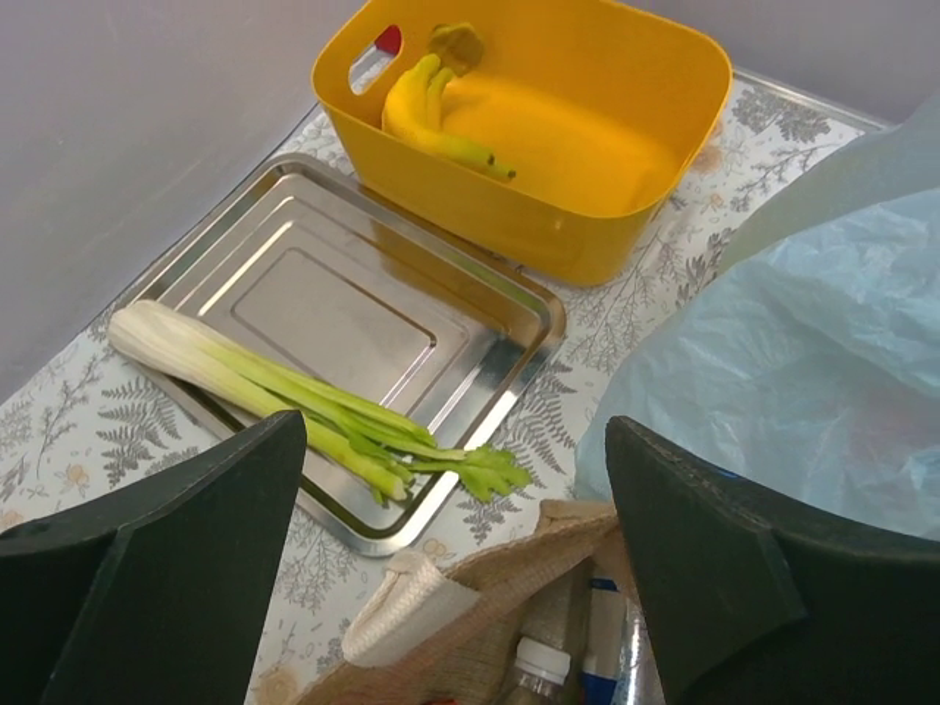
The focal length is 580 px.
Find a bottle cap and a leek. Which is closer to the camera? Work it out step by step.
Bottle cap: pixel (536, 660), depth ≈ 34.7 cm
Leek: pixel (370, 439), depth ≈ 43.7 cm
Comparison: 34.7 < 43.7
Closer to the camera: bottle cap
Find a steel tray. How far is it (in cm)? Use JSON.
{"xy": [309, 270], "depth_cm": 53.0}
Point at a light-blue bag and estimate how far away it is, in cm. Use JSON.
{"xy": [795, 375], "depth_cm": 22.3}
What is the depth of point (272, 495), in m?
0.13
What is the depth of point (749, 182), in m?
0.53
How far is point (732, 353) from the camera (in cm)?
24.6
